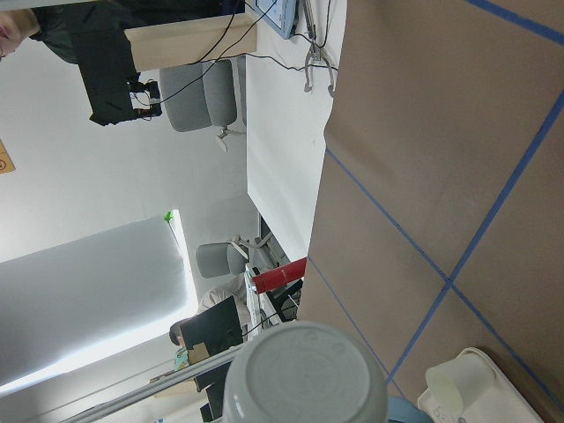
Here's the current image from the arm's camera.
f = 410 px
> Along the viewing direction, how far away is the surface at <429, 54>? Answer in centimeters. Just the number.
57.9
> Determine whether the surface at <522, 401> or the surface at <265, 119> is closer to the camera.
surface at <522, 401>
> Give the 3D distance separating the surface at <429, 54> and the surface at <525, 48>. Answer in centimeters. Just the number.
14.5
